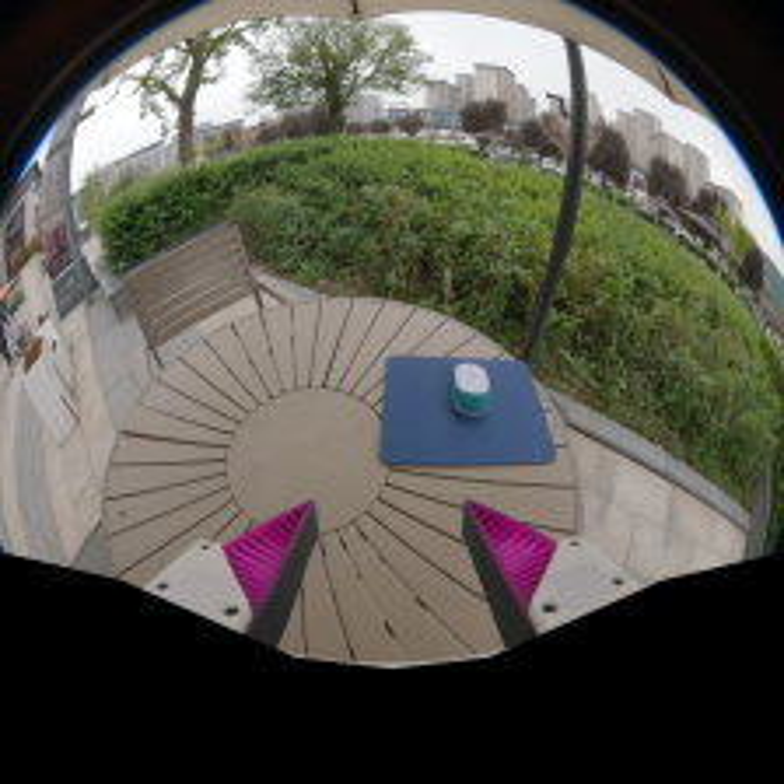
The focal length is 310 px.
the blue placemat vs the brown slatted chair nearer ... the blue placemat
